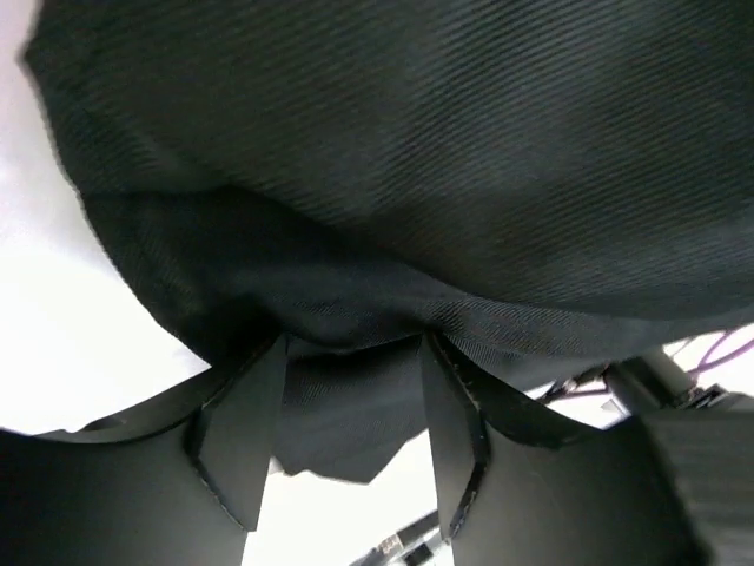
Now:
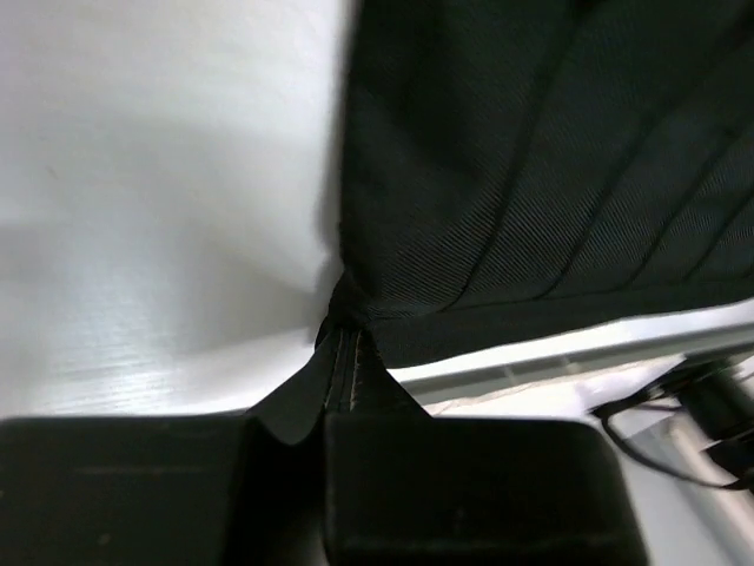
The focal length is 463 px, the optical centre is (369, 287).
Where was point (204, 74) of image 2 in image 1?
out of view
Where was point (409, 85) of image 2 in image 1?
moved
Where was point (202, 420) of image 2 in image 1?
on the gripper
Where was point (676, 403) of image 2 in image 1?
[603, 387]
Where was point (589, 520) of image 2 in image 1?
on the gripper
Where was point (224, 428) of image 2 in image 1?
on the gripper
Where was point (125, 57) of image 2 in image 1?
out of view
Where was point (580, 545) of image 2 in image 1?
on the gripper
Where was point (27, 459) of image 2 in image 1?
on the gripper
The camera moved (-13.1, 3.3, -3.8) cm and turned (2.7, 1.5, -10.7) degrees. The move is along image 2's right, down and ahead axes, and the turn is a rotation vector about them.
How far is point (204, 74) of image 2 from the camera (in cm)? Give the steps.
In image 1: out of view, so can't triangulate
Depth ≈ 7.9 cm
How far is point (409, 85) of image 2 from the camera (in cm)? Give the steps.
In image 1: it moved, so can't triangulate
Depth ≈ 9.8 cm
